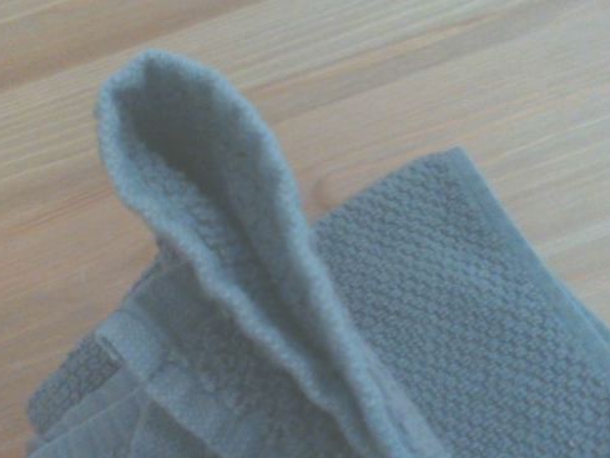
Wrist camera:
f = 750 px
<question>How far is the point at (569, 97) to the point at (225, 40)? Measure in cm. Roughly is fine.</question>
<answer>15 cm</answer>
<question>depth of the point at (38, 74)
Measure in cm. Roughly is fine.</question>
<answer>34 cm</answer>
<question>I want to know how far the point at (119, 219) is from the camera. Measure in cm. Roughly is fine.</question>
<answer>32 cm</answer>
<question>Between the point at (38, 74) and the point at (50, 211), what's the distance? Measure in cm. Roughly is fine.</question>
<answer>7 cm</answer>
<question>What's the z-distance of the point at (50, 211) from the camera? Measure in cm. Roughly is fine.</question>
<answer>32 cm</answer>
